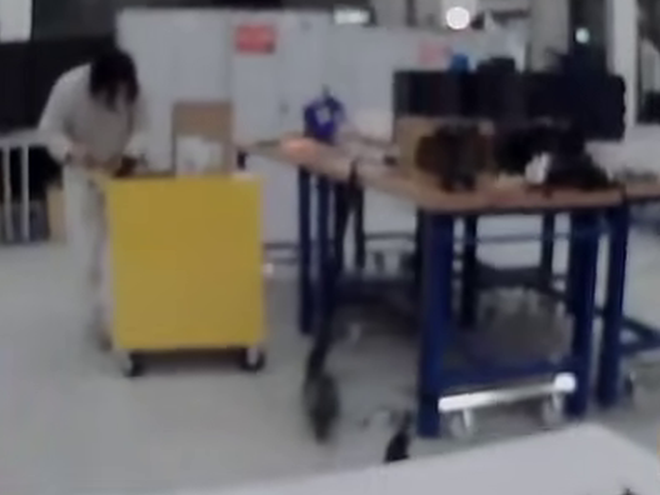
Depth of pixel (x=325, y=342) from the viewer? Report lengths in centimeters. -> The depth of pixel (x=325, y=342) is 472.4 cm.
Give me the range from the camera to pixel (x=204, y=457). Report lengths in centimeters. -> The distance from the camera to pixel (x=204, y=457) is 344.5 cm.
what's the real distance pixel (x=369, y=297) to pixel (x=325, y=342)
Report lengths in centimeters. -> The segment joining pixel (x=369, y=297) and pixel (x=325, y=342) has a length of 51.1 cm.
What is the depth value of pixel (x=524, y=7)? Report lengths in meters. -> Pixel (x=524, y=7) is at a depth of 7.290 m.
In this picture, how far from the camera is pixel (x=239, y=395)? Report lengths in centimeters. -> Pixel (x=239, y=395) has a depth from the camera of 416.7 cm.
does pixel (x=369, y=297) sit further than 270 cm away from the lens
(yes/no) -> yes
